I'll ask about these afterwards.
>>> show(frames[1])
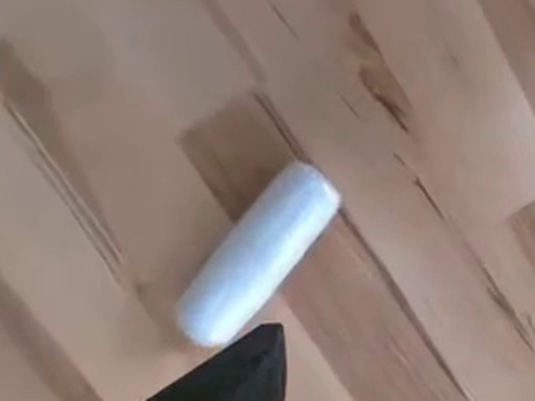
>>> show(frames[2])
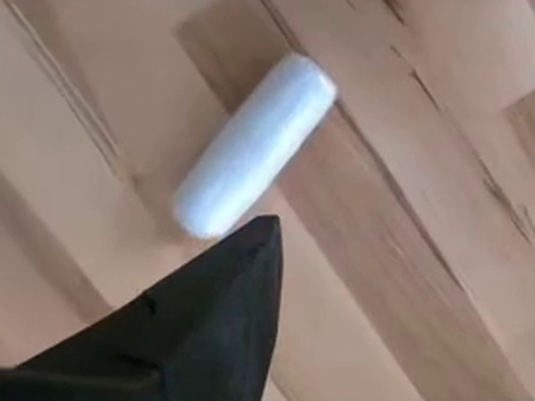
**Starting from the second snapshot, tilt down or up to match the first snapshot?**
up

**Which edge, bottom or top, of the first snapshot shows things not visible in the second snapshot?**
top

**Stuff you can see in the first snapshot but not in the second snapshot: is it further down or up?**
up

